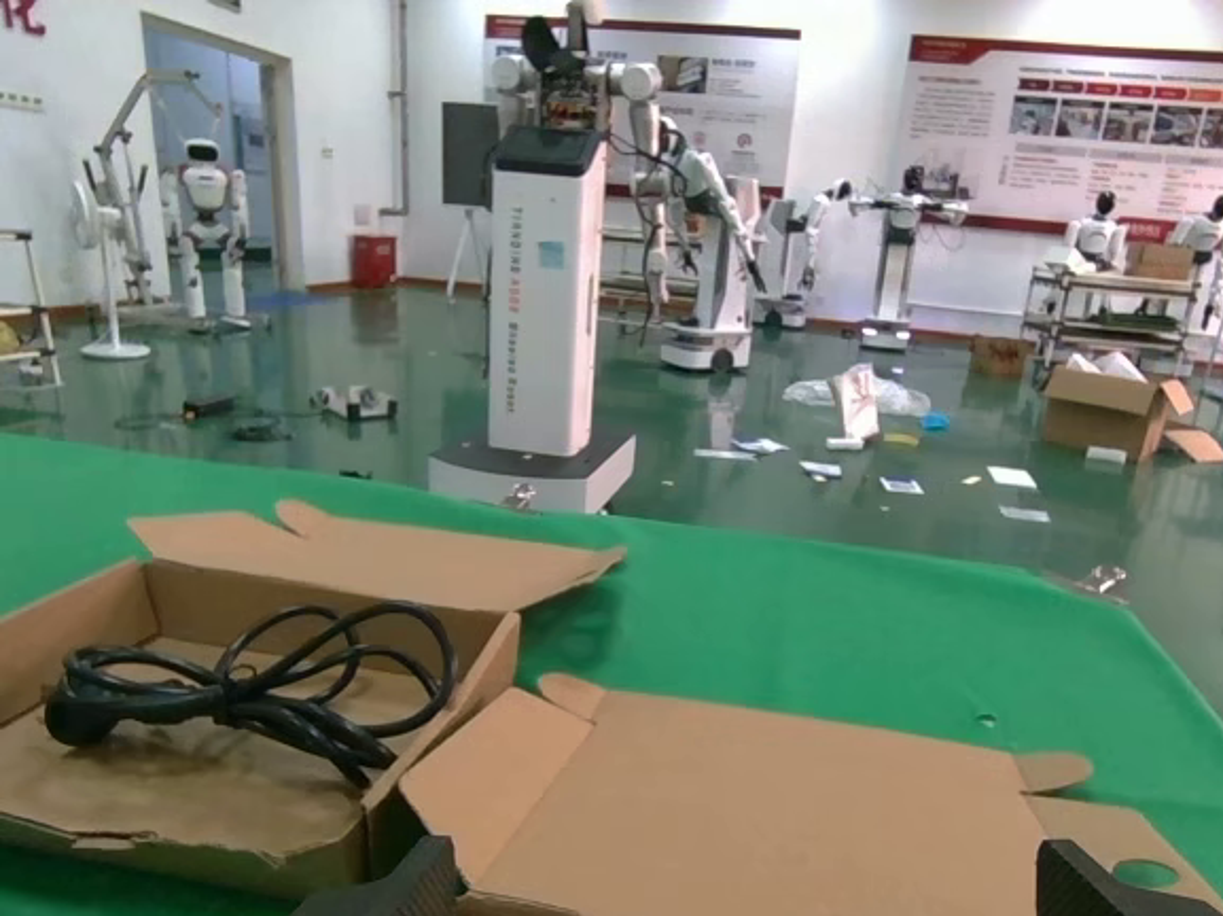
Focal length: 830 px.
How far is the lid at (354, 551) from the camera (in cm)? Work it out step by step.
Actual size: about 31.4 cm
Opposite edges: (130, 519), (583, 584)
Apparent size = sqrt((583 - 130)^2 + (584 - 519)^2) = 458 px
Distance = focal length * actual size / apparent size = 830 * 31.4 / 458 = 56.9 cm
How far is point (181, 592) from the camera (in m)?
0.515
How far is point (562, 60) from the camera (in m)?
2.447
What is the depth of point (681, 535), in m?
0.773
